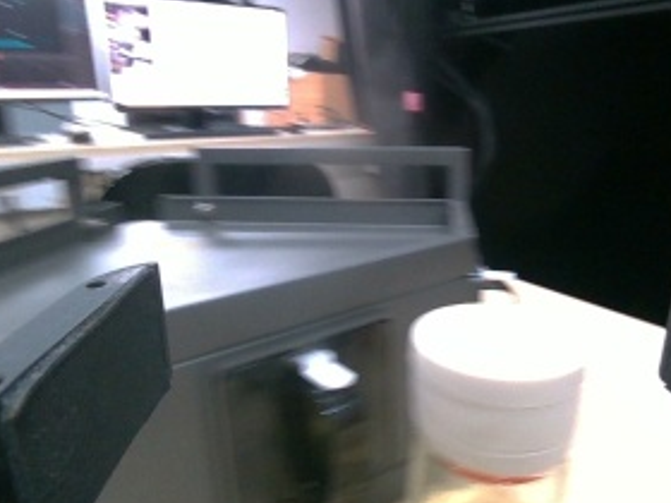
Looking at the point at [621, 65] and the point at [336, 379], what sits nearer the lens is the point at [336, 379].
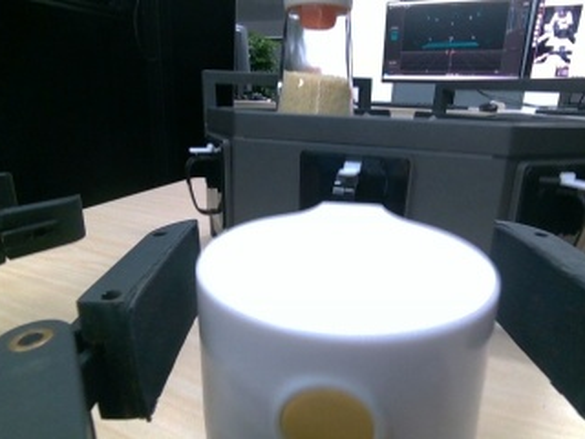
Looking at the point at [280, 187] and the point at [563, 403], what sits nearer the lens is the point at [563, 403].
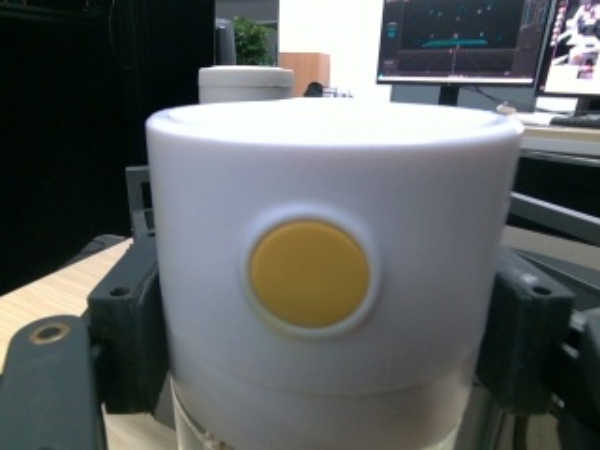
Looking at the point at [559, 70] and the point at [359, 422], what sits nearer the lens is the point at [359, 422].
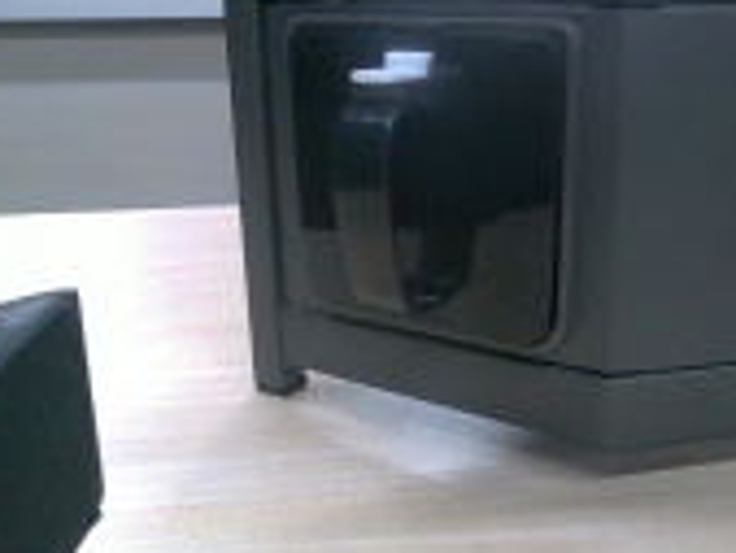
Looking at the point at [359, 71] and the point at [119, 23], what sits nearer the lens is the point at [359, 71].
